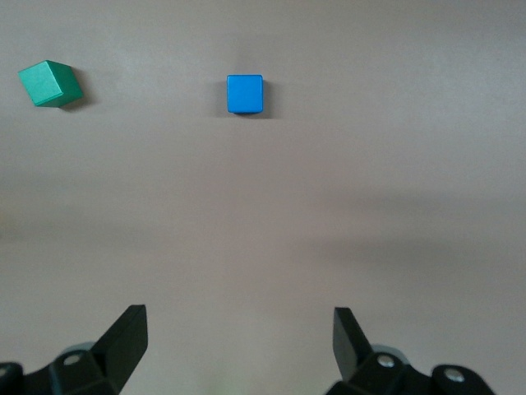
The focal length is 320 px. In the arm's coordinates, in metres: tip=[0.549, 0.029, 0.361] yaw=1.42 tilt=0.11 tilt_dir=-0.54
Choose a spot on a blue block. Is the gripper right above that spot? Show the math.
Blue block: at (243, 88)
Spot straight below the gripper: (265, 188)
Gap right in the picture ≈ -0.026 m
Gap up in the picture ≈ 0.149 m
Picture right, in the arm's axes = (cos(yaw), sin(yaw)) = (cos(1.42), sin(1.42)) = (0.150, 0.989)
Picture up, in the arm's axes = (-sin(yaw), cos(yaw)) = (-0.989, 0.150)
Move = gap right · picture right + gap up · picture up = -0.026 · (0.150, 0.989) + 0.149 · (-0.989, 0.150) = (-0.151, -0.003) m
Goal = tip + move = (0.549, 0.029) + (-0.151, -0.003) = (0.398, 0.026) m
Length of the move = √((-0.151)² + (-0.003)²) = 0.151 m
Lined up (within 0.02 m)? 0.151 ≥ 0.02, so no
